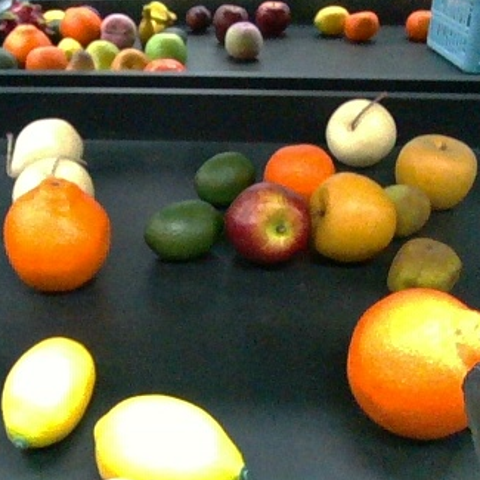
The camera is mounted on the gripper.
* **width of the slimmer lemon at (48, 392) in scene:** 6.4 centimetres
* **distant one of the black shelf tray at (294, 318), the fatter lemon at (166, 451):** The black shelf tray
